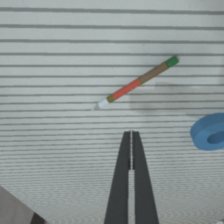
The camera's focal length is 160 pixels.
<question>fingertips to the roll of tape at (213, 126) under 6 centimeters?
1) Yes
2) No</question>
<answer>2)</answer>
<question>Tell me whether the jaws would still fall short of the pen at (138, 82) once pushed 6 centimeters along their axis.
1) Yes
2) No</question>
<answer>1)</answer>
